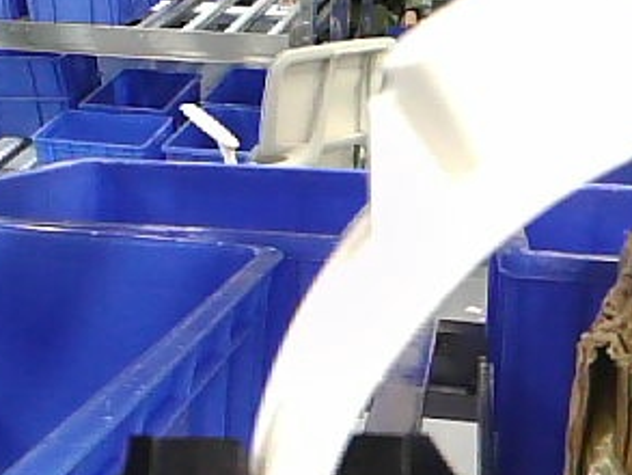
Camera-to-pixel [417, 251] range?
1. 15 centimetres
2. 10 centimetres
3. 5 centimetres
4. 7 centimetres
2. 10 centimetres
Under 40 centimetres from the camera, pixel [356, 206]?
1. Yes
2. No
2. No
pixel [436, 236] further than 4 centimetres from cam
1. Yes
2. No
1. Yes
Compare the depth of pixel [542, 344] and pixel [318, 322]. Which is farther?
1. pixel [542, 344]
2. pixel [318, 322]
1. pixel [542, 344]
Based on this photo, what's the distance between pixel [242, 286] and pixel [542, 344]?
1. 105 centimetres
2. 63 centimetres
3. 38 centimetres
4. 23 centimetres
4. 23 centimetres
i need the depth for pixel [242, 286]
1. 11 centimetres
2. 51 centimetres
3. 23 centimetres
2. 51 centimetres
